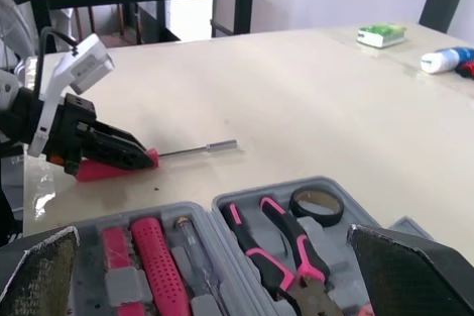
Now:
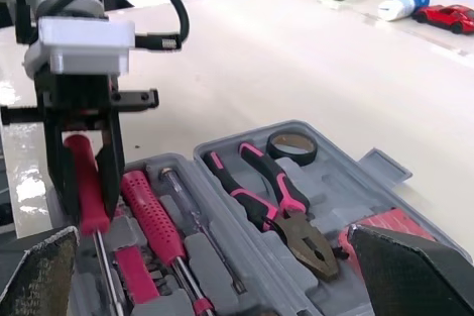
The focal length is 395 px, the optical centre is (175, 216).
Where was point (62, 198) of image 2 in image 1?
hidden
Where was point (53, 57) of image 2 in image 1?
moved
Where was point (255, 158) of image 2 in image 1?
[276, 214]
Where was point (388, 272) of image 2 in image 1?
on the gripper
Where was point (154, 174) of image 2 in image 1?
[169, 223]
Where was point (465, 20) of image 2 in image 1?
out of view
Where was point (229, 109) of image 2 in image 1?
[255, 157]
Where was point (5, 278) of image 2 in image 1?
on the gripper
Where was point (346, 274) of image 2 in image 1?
out of view
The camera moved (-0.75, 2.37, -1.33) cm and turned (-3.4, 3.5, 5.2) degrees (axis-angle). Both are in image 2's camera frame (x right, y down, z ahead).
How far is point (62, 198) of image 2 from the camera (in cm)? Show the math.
Match in image 1: hidden, so can't triangulate
Depth ≈ 25.7 cm
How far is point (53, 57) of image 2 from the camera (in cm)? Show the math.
Match in image 1: it moved, so can't triangulate
Depth ≈ 20.7 cm
